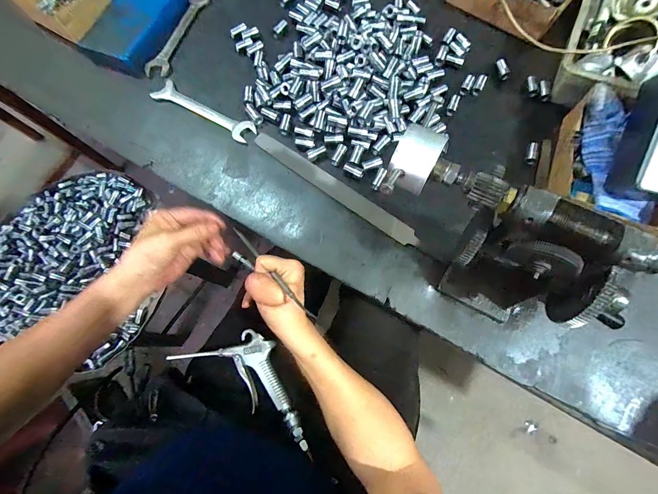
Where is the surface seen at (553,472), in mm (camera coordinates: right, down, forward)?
(584, 587, 821)

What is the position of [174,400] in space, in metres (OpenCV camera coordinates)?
(-0.212, 0.210, 0.432)

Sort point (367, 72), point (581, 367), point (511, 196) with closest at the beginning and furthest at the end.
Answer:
point (511, 196) < point (581, 367) < point (367, 72)

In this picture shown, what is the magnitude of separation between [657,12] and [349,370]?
0.629m

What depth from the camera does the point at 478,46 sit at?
1.555ft

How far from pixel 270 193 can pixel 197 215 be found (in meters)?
0.099

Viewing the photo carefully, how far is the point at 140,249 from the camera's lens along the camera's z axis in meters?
0.330

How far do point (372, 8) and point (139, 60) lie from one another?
36.5 centimetres

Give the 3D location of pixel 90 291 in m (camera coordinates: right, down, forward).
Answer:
(-0.239, 0.045, 0.316)

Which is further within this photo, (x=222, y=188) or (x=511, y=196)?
(x=222, y=188)

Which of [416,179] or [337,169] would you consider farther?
[337,169]

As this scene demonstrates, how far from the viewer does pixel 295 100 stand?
43.4 cm

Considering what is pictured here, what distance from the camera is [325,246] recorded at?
0.400 m

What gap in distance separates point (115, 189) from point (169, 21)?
0.325m

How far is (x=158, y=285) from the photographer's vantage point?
35.8 centimetres

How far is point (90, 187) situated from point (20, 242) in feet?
0.512

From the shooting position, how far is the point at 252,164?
1.413 feet

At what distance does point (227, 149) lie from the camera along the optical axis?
0.439 meters

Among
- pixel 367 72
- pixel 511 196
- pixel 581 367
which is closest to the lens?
pixel 511 196

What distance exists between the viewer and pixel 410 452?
13.29 inches

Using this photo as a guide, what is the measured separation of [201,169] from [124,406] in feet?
1.187

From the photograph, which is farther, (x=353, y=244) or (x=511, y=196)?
(x=353, y=244)

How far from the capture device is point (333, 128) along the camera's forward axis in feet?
1.404
